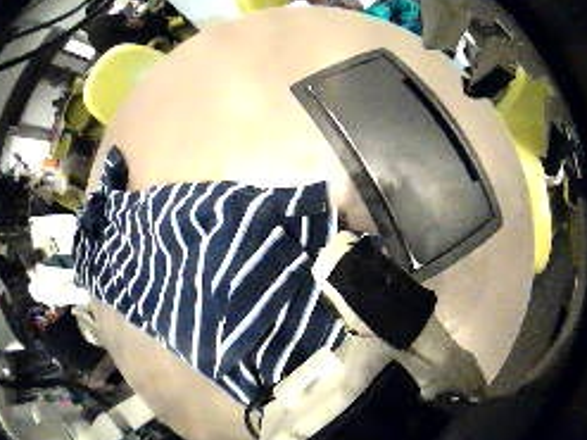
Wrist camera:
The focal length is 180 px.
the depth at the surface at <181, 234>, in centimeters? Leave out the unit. 16.1
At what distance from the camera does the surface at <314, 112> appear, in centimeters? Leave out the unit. 16.2
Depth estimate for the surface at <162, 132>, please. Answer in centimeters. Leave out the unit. 21.2
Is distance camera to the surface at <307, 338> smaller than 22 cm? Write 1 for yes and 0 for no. 1
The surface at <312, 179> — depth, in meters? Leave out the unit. 0.161
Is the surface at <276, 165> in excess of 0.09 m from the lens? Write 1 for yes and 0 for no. 1
